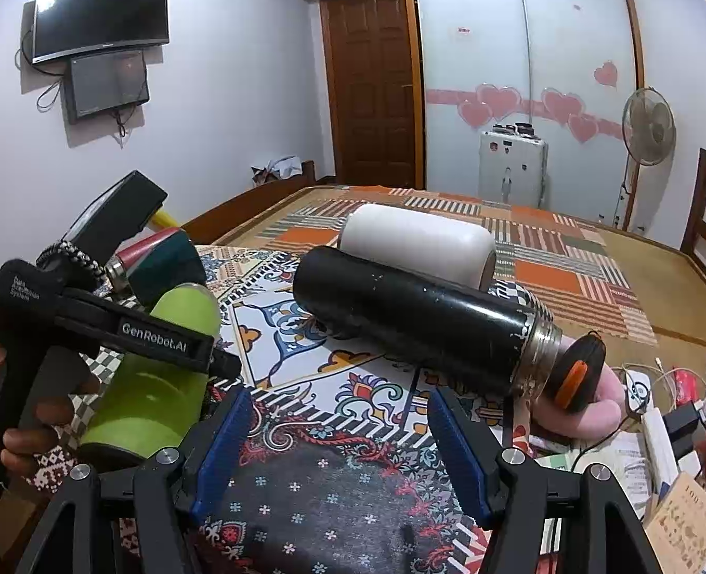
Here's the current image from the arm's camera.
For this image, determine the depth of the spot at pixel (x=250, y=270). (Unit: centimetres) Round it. 40 cm or so.
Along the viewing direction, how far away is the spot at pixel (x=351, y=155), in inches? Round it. Roughly 111 in.
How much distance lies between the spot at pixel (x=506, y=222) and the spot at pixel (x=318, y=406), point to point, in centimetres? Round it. That's roughly 103 cm.
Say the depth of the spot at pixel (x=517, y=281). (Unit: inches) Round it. The depth is 27 in.
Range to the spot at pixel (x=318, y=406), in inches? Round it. Its depth is about 8 in.
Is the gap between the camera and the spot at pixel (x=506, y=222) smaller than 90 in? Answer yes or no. yes
